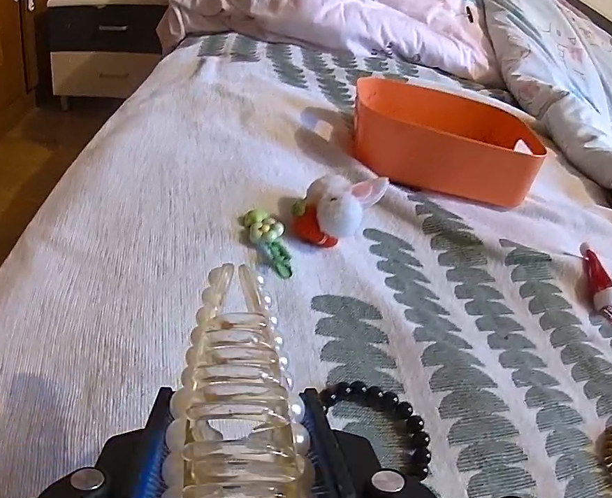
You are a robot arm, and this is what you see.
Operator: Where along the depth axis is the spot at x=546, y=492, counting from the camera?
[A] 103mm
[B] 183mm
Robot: B
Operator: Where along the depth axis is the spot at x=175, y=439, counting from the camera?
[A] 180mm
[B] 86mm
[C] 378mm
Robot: B
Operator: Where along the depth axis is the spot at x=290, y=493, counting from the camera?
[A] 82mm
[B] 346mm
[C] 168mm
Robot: A
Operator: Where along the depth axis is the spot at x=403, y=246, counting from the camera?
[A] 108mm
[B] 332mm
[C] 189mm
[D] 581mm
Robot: B
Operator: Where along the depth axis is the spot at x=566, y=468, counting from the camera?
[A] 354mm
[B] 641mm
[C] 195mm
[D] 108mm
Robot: C
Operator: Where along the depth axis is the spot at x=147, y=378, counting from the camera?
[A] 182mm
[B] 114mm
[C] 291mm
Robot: A
